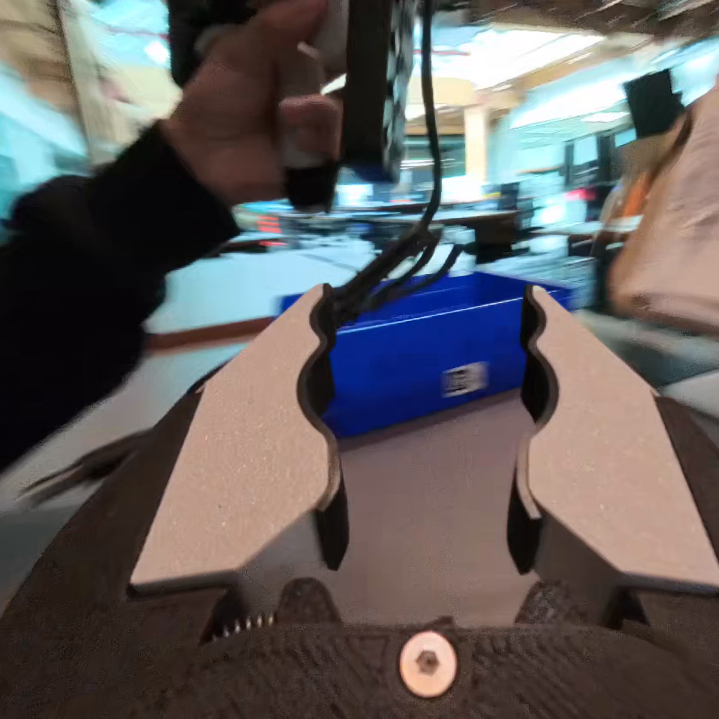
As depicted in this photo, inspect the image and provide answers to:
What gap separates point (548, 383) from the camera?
0.091 metres

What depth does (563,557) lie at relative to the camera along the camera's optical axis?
0.067 meters

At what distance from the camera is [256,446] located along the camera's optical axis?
84mm

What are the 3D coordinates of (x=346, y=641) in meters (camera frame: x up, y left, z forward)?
(-0.030, 0.001, 0.054)

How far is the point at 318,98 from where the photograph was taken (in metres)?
0.267

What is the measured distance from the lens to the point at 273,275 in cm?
137.1

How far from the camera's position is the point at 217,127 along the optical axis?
0.905 feet

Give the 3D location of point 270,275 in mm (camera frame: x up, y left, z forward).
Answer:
(243, 234, 1377)

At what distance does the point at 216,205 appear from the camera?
0.299 meters

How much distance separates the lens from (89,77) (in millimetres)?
4776

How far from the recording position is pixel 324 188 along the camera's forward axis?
286mm
